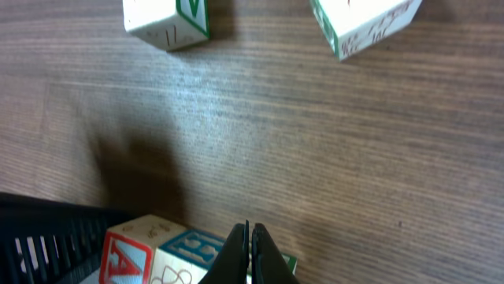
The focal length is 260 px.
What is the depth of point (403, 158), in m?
0.108
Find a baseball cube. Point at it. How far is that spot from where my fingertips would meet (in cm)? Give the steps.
Where the fingertips would meet: pixel (249, 235), depth ≈ 9.5 cm
Baseball cube: pixel (167, 22), depth ≈ 11.9 cm
Ahead = object depth - fingertip depth = 11.9 - 9.5 = 2.4 cm
Right of the fingertips ≈ -3.8 cm
Down from the fingertips ≈ -9.1 cm
Straight-line distance = sqrt(ahead^2 + right^2 + down^2) = sqrt(2.4^2 + (-3.8)^2 + (-9.1)^2) = 10.1 cm
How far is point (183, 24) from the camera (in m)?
0.123
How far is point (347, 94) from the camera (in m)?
0.116
